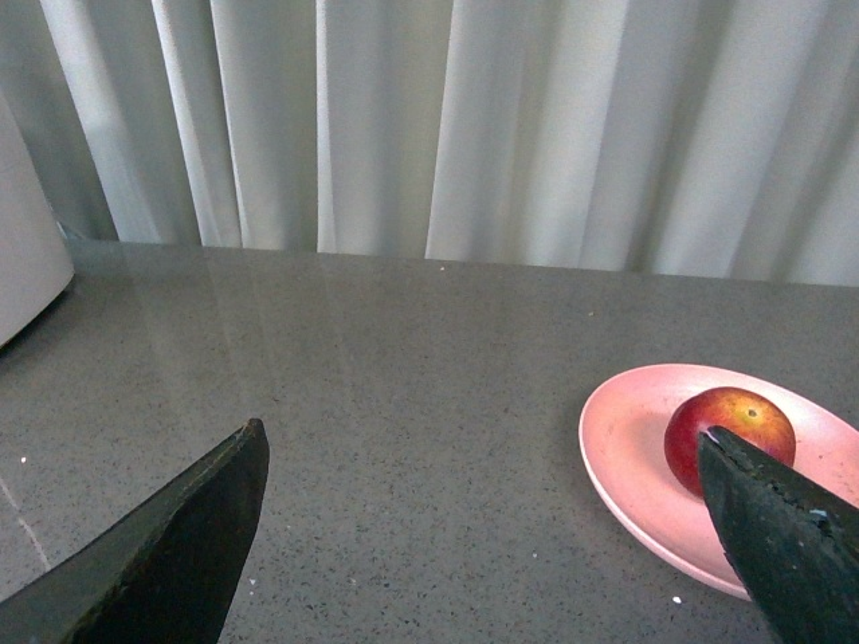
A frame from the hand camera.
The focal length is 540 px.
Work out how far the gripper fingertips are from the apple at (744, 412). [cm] 33 cm.
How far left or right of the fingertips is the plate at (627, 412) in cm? 16 cm to the right.
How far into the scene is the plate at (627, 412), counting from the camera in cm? 46 cm.
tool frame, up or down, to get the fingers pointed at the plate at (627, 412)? Down.
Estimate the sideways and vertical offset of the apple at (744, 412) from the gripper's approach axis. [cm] 21 cm to the right and 16 cm down.
